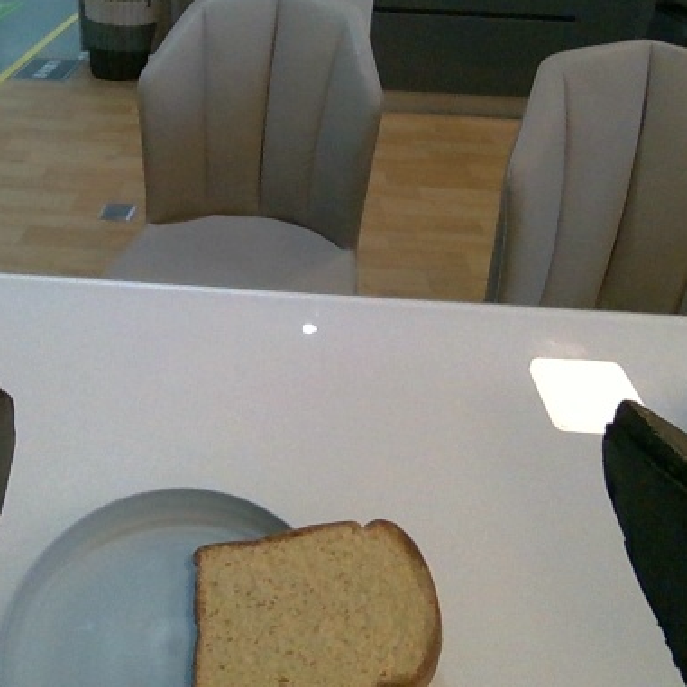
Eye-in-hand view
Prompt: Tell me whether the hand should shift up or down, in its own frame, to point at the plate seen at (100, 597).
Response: down

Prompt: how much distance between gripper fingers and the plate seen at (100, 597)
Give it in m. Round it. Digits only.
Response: 0.42

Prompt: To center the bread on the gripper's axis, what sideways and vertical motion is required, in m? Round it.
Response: 0.04 right, 0.31 down

